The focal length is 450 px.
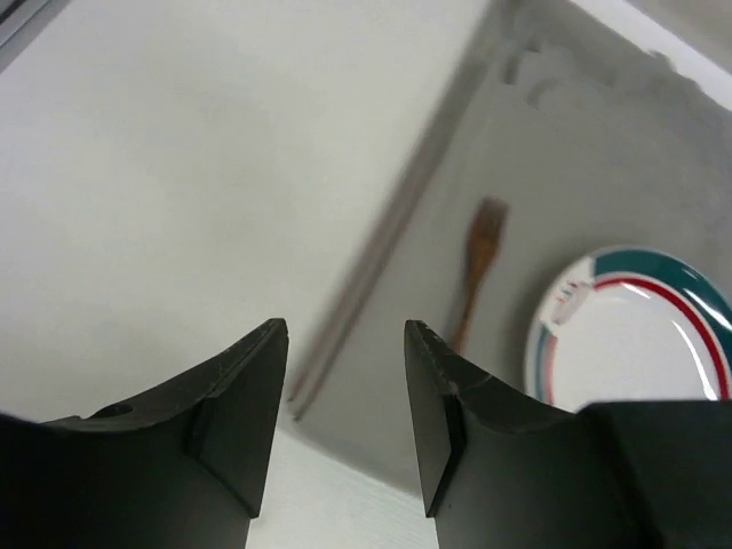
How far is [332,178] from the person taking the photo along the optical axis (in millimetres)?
315

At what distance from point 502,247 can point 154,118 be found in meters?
0.257

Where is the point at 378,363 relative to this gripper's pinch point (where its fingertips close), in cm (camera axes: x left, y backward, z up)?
(-1.2, -14.3, -3.7)

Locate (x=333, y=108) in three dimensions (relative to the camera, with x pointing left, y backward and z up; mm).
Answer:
(26, -328, 127)

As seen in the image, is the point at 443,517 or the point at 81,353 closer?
the point at 443,517

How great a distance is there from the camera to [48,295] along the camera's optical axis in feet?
0.850

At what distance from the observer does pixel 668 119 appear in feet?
1.254

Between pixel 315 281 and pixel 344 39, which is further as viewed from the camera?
pixel 344 39

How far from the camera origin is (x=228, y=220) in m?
0.293

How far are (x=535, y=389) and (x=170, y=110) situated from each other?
309mm

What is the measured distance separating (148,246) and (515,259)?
0.822ft

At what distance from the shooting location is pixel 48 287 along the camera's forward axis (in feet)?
0.853

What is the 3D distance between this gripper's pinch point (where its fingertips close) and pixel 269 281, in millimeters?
153

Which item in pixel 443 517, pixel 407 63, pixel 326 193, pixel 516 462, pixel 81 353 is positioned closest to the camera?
pixel 516 462

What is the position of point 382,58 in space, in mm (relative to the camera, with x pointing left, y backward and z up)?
(-10, -346, 173)

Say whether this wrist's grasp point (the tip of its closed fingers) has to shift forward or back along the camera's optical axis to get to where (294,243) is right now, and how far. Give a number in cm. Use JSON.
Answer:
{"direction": "forward", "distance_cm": 15.0}

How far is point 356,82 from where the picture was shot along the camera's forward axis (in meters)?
0.337

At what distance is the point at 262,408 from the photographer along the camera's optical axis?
115 mm

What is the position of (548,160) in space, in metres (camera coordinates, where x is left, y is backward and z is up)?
(-0.142, -0.352, 0.095)

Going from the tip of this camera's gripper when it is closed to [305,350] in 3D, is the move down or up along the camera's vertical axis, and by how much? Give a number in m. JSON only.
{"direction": "down", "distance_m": 0.028}

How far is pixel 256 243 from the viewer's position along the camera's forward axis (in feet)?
0.964

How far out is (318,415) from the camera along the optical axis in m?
0.278

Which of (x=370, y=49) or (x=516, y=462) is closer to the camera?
(x=516, y=462)

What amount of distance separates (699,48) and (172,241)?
1.669 feet

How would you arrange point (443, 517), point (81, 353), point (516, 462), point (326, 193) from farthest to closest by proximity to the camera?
point (326, 193)
point (81, 353)
point (443, 517)
point (516, 462)

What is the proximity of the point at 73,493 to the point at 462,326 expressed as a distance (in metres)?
0.280

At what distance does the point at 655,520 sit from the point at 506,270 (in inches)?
12.04
